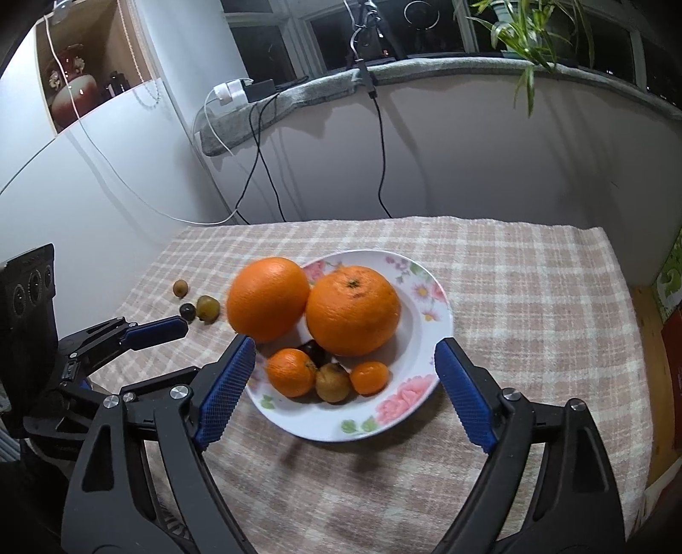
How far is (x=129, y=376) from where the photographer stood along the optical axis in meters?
0.253

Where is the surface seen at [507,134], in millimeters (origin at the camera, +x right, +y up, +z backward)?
(256, 209, -310)

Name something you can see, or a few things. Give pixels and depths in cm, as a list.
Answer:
- plate (422, 324): 19.5 cm

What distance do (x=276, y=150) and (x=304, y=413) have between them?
1.622 feet

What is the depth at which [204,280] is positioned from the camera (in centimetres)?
36.6

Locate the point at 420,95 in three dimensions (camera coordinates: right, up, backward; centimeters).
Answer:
(11.7, 26.5, -32.4)

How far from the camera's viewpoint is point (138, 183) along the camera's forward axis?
0.431m

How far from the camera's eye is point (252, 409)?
194 mm

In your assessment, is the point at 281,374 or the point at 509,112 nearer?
the point at 281,374

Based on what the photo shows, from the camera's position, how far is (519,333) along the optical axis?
0.178 m

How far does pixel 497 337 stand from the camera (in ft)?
0.604

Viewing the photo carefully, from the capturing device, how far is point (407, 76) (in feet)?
1.003

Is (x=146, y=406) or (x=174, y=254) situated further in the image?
(x=174, y=254)

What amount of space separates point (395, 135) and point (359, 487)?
461mm

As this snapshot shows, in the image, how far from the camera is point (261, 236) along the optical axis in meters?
0.402

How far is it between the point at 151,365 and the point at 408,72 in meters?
0.548

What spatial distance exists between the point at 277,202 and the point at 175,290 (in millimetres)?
342

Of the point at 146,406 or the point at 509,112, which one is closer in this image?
the point at 146,406
